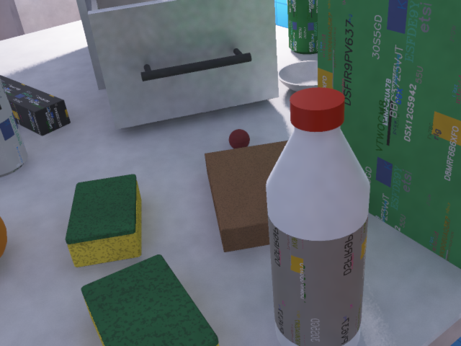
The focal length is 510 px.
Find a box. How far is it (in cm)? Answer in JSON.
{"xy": [35, 107], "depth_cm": 69.0}
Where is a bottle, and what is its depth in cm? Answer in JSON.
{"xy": [318, 226], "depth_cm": 28.8}
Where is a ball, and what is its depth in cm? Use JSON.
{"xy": [239, 138], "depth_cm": 59.8}
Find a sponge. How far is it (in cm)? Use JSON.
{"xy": [105, 221], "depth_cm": 46.0}
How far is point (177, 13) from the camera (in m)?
0.608
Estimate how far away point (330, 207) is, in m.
0.283
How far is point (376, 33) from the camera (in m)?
0.399
